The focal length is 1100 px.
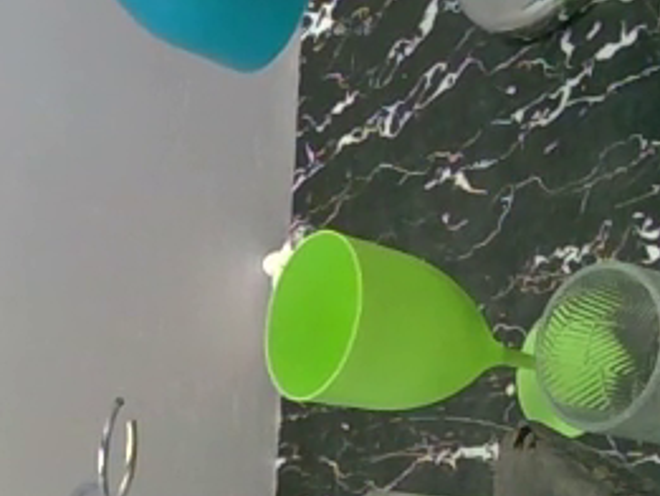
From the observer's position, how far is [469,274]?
700mm

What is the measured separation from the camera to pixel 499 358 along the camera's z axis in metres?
0.582

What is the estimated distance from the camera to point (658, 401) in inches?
16.65

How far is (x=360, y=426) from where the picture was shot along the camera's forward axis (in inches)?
29.99

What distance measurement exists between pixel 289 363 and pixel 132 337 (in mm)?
291

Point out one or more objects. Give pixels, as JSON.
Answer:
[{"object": "green glass", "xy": [375, 325]}]

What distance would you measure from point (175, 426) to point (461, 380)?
1.066 feet

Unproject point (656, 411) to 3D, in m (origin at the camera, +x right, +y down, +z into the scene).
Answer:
(0.120, 0.062, 0.425)

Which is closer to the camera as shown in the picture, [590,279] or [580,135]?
[590,279]

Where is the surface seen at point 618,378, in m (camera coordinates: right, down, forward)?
(0.111, 0.052, 0.443)

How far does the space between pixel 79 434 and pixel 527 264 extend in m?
0.334

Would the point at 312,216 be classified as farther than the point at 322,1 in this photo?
No

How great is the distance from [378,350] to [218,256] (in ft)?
1.255

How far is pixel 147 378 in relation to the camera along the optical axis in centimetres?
80.5

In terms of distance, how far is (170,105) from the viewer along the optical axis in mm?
877

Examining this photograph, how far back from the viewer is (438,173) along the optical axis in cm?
75.1

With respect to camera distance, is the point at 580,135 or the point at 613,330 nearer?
the point at 613,330

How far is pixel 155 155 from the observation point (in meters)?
0.858
